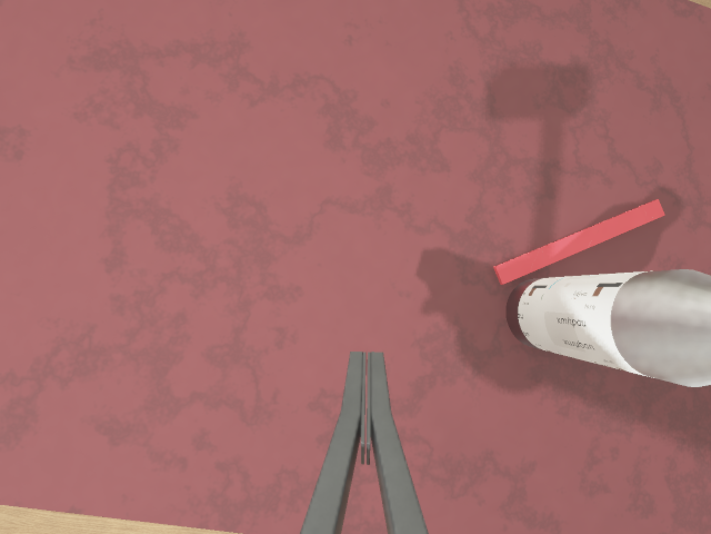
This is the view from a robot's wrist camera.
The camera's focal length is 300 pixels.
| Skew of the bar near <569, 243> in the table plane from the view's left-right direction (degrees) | 21 |
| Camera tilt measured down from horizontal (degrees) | 81 |
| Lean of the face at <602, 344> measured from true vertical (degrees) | 0 |
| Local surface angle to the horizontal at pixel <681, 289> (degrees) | 63 |
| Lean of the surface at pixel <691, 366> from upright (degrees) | 27 |
